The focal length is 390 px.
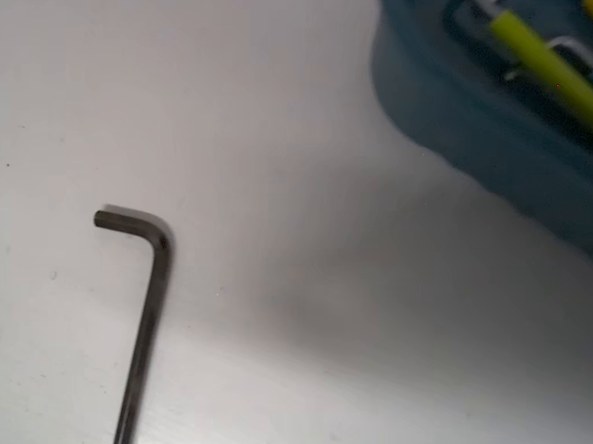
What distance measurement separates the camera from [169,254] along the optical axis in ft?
0.581

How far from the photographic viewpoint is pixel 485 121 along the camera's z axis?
5.26 inches

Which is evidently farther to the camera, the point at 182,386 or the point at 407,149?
the point at 407,149

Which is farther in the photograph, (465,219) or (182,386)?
(465,219)

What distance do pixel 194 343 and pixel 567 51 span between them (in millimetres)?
195

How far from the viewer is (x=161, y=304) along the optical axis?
173 millimetres

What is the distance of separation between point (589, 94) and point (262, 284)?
14.4cm

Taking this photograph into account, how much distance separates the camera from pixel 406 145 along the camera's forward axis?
194 mm

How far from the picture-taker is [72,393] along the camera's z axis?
0.535 ft

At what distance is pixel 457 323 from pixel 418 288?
0.066ft

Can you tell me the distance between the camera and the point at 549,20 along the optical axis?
203mm

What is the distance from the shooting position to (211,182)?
0.184 metres

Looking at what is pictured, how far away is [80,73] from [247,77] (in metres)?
0.088

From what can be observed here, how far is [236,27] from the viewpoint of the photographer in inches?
7.74

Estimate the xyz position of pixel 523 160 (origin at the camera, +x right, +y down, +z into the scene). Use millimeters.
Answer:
(65, -16, 141)

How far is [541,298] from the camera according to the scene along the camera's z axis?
0.187 m

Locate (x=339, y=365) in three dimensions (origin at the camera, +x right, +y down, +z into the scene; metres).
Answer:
(0.017, 0.059, 0.176)

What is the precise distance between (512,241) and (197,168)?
0.454ft

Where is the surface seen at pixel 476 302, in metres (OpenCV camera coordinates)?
(0.071, 0.032, 0.185)

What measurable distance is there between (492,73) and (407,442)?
150 mm

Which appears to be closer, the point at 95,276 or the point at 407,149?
the point at 95,276
